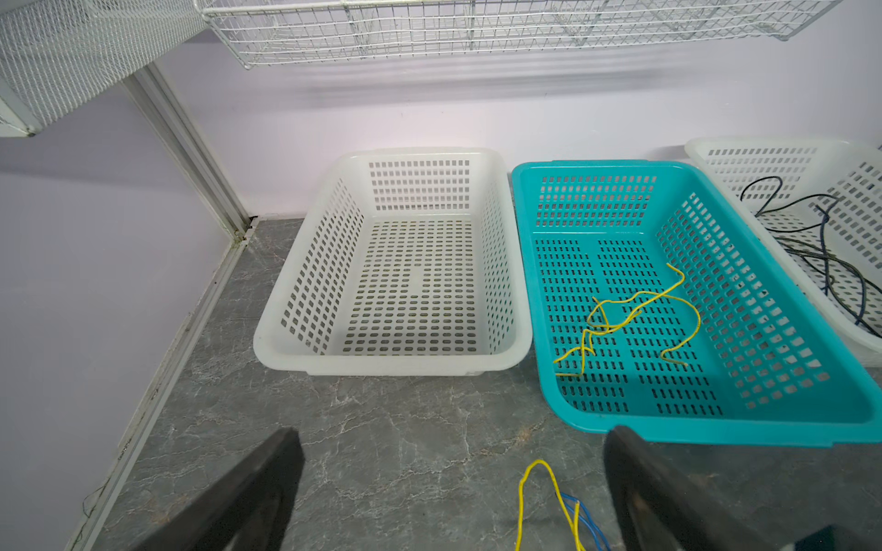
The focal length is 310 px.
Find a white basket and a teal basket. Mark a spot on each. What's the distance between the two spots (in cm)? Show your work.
White basket: at (399, 282), depth ≈ 45.7 cm
Teal basket: at (770, 383), depth ≈ 30.6 cm
Offset in the image plane ≈ 39.9 cm
Depth offset = 45.7 − 30.6 = 15.1 cm
Distance = √(offset in the image plane² + depth offset²) = √(39.9² + 15.1²) = 42.7 cm
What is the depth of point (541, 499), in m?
0.29
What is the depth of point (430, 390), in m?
0.36
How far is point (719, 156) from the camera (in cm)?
49.1
